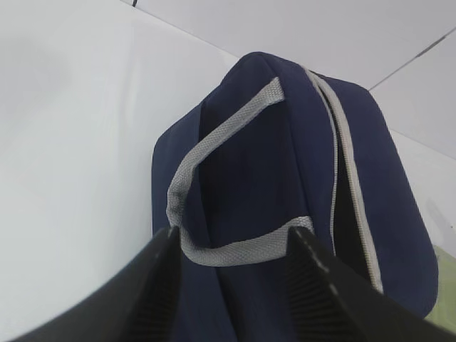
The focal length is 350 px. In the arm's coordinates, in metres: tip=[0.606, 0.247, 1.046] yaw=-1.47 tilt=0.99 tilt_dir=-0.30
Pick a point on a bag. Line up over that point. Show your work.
Bag: pixel (287, 147)
Spot straight below the gripper: (83, 318)
Error right in the image ≈ 0.067 m
Error up in the image ≈ 0.090 m
Image right, in the arm's axes = (cos(yaw), sin(yaw)) = (cos(-1.47), sin(-1.47)) = (0.101, -0.995)
Image up, in the arm's axes = (-sin(yaw), cos(yaw)) = (0.995, 0.101)
Move = error right × image right + error up × image up = 0.067 × (0.101, -0.995) + 0.090 × (0.995, 0.101) = (0.096, -0.058) m
Goal = tip + move = (0.606, 0.247) + (0.096, -0.058) = (0.702, 0.189) m
Distance to move = √(0.096² + (-0.058)²) = 0.112 m
Already lined up (within 0.02 m)? 0.112 ≥ 0.02, so no
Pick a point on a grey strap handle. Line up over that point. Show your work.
Grey strap handle: pixel (268, 247)
Spot straight below the gripper: (83, 318)
Error right in the image ≈ 0.067 m
Error up in the image ≈ 0.031 m
Image right, in the arm's axes = (cos(yaw), sin(yaw)) = (cos(-1.47), sin(-1.47)) = (0.101, -0.995)
Image up, in the arm's axes = (-sin(yaw), cos(yaw)) = (0.995, 0.101)
Move = error right × image right + error up × image up = 0.067 × (0.101, -0.995) + 0.031 × (0.995, 0.101) = (0.038, -0.064) m
Goal = tip + move = (0.606, 0.247) + (0.038, -0.064) = (0.644, 0.183) m
Distance to move = √(0.038² + (-0.064)²) = 0.074 m
Already lined up (within 0.02 m)? 0.074 ≥ 0.02, so no
